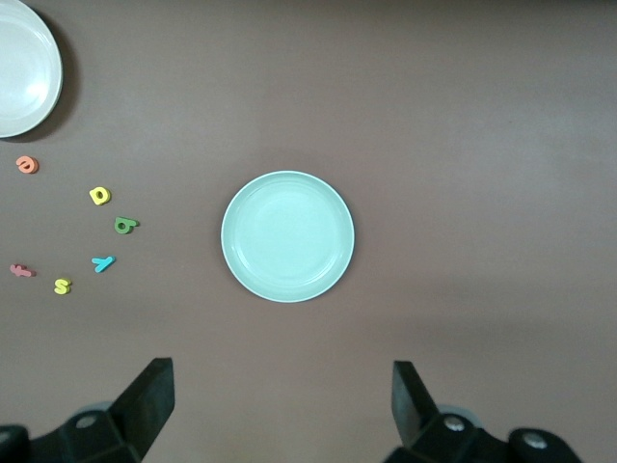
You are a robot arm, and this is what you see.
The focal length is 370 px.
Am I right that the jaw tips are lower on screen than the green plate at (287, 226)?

Yes.

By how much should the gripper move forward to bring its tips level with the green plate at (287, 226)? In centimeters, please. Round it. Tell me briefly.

Approximately 42 cm.

